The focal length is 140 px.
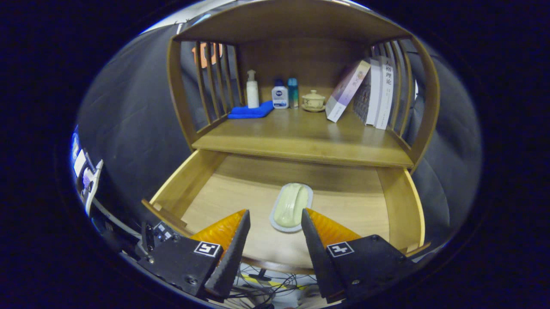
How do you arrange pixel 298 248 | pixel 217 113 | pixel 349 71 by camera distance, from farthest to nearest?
pixel 217 113
pixel 349 71
pixel 298 248

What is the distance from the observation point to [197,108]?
36.26 inches

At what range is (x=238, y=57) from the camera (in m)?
0.41

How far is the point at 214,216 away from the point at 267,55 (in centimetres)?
63.2

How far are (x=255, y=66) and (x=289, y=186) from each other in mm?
526

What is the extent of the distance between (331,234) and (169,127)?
1198 millimetres

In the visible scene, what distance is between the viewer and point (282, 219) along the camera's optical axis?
0.805 ft

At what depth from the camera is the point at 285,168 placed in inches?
15.05

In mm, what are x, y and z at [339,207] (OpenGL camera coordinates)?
(133, -128, -263)

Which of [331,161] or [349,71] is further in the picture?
[349,71]

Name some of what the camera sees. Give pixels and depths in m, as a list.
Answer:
- saucer [313,110]: 0.444 m
- slim teal bottle [292,91]: 0.459 m
- pulled-out drawer [189,180]: 0.290 m
- shallow oval grey dish [275,225]: 0.243 m

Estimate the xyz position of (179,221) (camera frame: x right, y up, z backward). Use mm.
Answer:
(-237, -179, -226)

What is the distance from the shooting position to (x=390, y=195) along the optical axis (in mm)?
229

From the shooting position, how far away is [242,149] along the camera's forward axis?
0.931 ft

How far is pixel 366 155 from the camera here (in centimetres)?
23.2

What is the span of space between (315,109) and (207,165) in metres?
0.40

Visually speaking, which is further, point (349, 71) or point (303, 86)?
point (303, 86)

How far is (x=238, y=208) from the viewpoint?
0.942 ft
